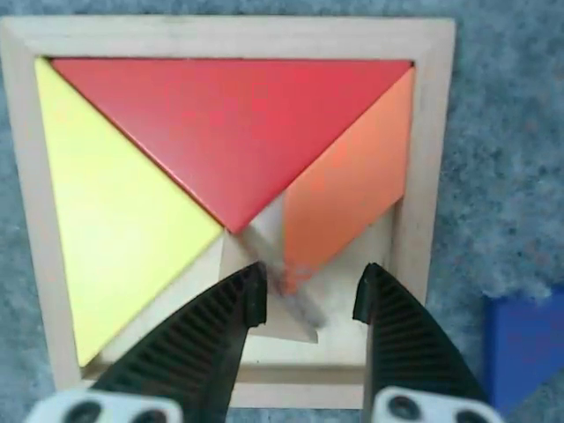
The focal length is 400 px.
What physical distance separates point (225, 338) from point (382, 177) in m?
0.065

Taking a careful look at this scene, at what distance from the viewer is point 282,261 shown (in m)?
0.130

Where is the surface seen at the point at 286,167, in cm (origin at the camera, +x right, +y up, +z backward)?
(0.3, 1.2, -12.1)

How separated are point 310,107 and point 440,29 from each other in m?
0.040

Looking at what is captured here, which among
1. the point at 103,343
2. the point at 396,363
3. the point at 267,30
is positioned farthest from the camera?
the point at 103,343

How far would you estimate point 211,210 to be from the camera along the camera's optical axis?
0.125m

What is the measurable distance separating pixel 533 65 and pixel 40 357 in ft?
0.630

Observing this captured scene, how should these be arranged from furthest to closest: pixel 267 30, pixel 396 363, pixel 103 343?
pixel 103 343 > pixel 267 30 > pixel 396 363

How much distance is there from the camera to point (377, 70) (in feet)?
0.372

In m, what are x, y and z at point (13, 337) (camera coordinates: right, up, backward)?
(-0.100, -0.049, -0.152)

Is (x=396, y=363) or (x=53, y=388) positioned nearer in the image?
(x=396, y=363)

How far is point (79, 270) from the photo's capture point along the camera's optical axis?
0.133 meters

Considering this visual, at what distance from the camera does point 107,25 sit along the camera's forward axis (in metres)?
0.112

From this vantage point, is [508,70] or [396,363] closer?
[396,363]

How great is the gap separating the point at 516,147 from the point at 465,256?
0.036 metres

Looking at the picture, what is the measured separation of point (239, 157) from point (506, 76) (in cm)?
7.9

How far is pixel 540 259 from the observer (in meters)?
0.125

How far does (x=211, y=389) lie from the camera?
81 millimetres

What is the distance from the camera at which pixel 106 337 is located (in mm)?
138

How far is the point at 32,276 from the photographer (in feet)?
0.483

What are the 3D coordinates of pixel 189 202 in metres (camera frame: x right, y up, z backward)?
(-0.028, 0.002, -0.126)

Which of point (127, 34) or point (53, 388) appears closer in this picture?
point (127, 34)

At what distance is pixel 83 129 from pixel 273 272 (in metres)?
0.074
